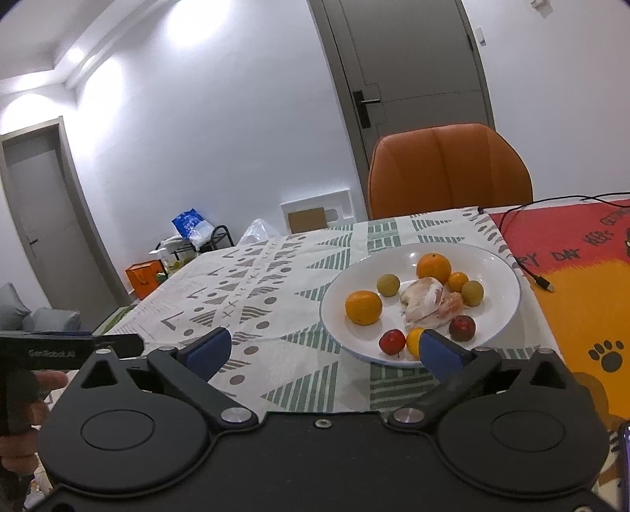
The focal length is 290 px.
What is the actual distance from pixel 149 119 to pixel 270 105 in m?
1.032

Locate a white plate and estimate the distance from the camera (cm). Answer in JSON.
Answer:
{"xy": [500, 268], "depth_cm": 27.6}

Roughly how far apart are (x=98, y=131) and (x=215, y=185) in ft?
4.670

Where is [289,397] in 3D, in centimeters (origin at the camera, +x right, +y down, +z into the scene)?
(-3.1, 12.5, 24.7)

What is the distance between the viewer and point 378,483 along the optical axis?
0.125 ft

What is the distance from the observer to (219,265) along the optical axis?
609 mm

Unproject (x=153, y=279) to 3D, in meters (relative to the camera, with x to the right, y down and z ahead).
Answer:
(-1.511, 0.171, 2.303)

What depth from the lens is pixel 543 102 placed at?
79.8cm

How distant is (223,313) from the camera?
0.407 metres

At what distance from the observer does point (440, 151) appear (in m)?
0.762

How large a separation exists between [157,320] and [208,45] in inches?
75.86

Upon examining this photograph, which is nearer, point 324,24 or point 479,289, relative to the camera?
point 479,289

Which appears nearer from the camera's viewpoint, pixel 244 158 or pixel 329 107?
pixel 329 107

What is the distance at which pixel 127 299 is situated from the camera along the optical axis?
7.969ft

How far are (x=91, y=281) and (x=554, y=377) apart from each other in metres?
3.097

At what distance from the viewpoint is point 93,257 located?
2.213m

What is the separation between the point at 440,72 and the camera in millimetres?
1339

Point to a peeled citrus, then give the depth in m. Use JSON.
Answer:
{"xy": [427, 301], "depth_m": 0.258}

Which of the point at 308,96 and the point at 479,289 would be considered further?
the point at 308,96

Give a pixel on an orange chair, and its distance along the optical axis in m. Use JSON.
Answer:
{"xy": [449, 173], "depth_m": 0.767}

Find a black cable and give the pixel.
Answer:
(542, 282)

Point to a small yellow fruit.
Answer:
(414, 340)
